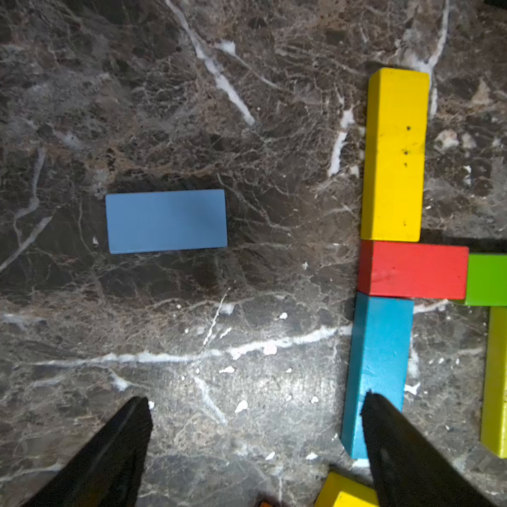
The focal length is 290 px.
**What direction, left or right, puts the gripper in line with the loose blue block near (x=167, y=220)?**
Left.

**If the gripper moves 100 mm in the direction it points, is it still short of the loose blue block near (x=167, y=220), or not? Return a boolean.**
False

